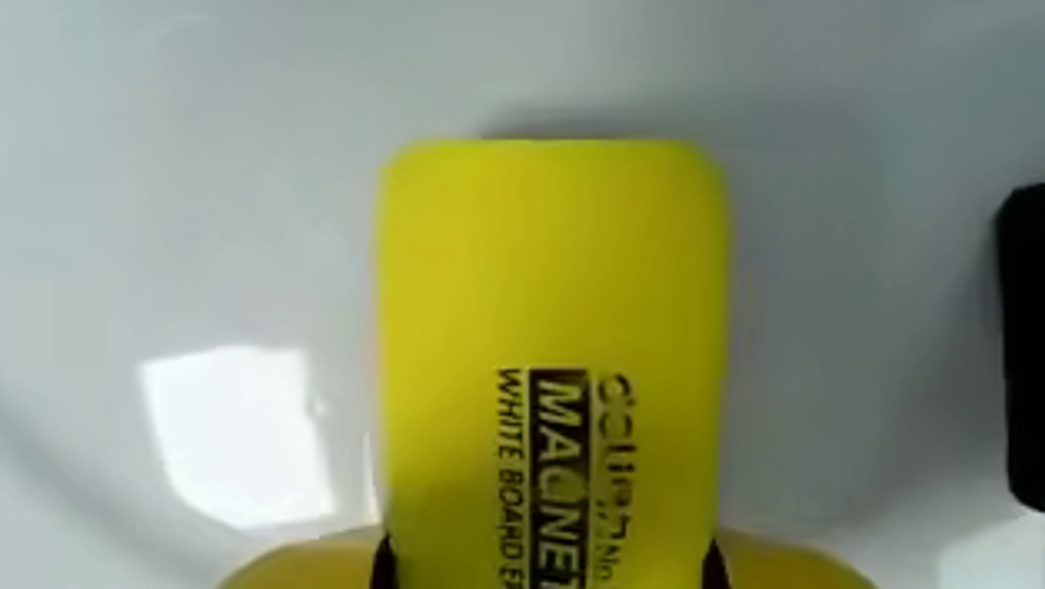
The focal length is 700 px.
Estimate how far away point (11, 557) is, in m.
0.118
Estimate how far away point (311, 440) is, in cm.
12.2
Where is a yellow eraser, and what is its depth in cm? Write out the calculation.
Location: (550, 271)
Edge pixels: (384, 462), (717, 462)
Size in the image = 717 − 384 = 333 px
Actual size ≈ 4.5 cm
Depth = focal length × actual size ÷ size in the image = 700 × 4.5 ÷ 333 = 9.5 cm
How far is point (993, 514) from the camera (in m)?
0.126
